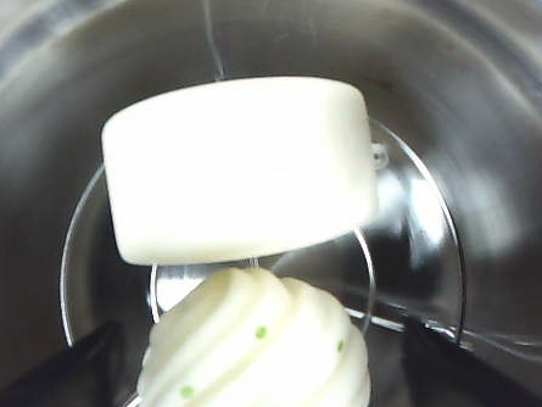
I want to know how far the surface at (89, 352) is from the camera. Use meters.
roughly 0.103 meters
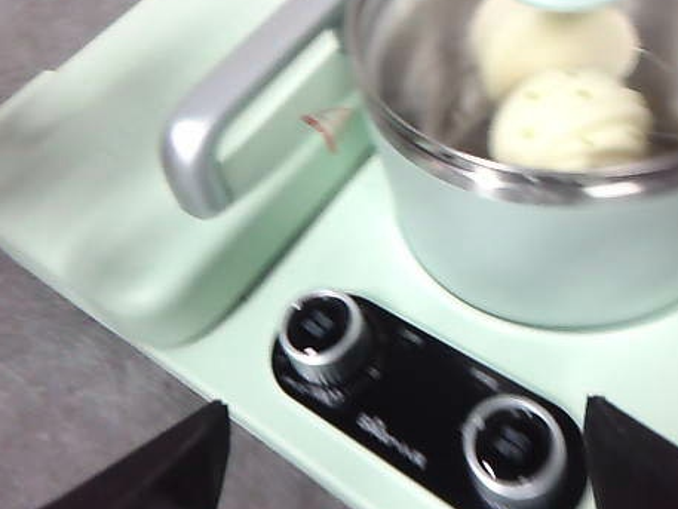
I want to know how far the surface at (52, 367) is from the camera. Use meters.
roughly 0.371 meters
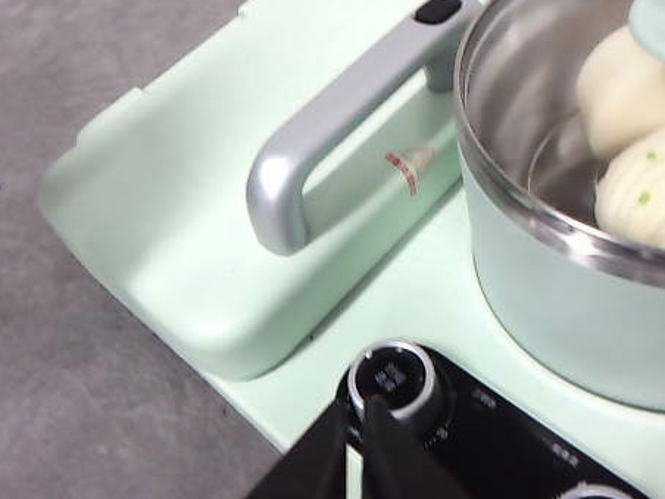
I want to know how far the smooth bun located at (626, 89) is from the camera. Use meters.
roughly 0.241 meters
